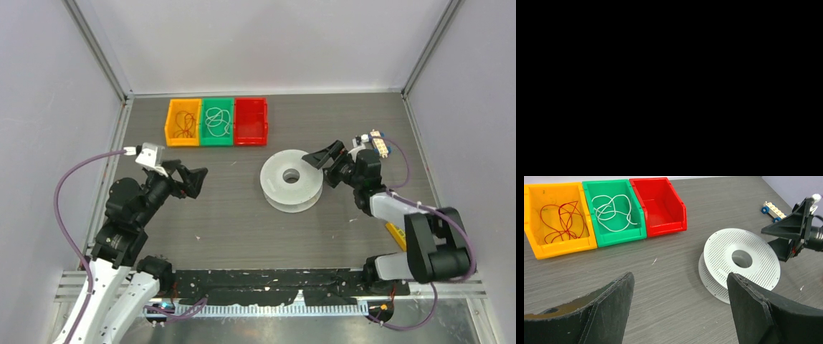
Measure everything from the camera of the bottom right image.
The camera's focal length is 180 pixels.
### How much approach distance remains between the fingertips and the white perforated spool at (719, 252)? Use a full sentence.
Measured along the approach axis, the fingertips are short of the white perforated spool at (719, 252) by 21.5 cm.

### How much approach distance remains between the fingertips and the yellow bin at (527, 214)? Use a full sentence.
Measured along the approach axis, the fingertips are short of the yellow bin at (527, 214) by 22.2 cm.

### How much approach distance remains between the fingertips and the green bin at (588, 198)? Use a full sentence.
Measured along the approach axis, the fingertips are short of the green bin at (588, 198) by 30.8 cm.

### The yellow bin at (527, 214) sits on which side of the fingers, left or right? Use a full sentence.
Compared with the jaws, the yellow bin at (527, 214) is off to the left.

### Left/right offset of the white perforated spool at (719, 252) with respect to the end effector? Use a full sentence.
The sideways correction needed to align the end effector with the white perforated spool at (719, 252) is 8.7 cm right.

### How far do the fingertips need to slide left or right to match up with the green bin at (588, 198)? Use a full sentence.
Seen from the wrist camera, the green bin at (588, 198) is offset from the fingertips by 23.7 cm left.

